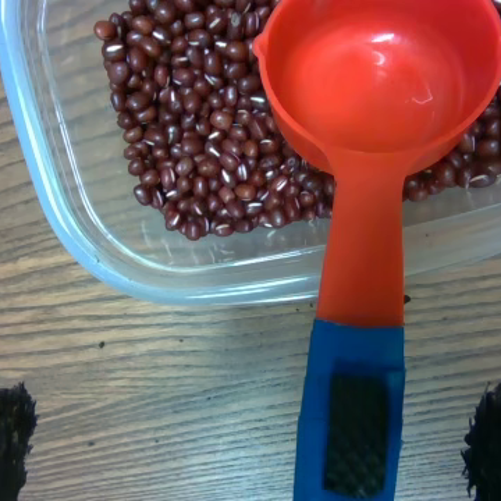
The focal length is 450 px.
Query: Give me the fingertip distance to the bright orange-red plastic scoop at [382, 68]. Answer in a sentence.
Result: The gap between the jaw tips and the bright orange-red plastic scoop at [382, 68] is about 10.8 cm.
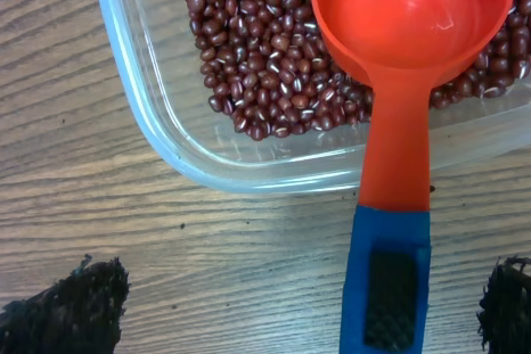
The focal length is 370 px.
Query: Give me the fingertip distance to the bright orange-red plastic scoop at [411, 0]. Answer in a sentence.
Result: The gap between the jaw tips and the bright orange-red plastic scoop at [411, 0] is about 10.8 cm.
